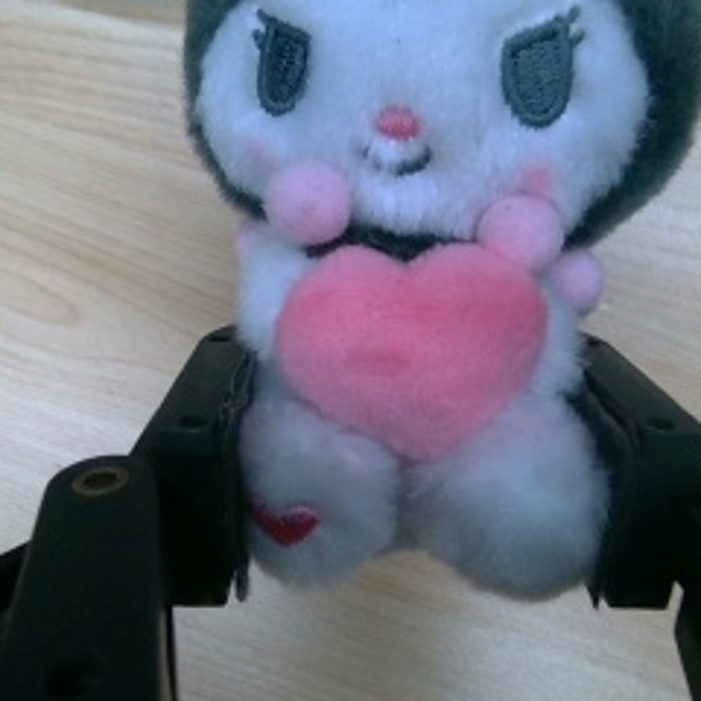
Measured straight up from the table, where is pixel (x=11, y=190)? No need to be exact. 0 cm.
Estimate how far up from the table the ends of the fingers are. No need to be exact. 6 cm.
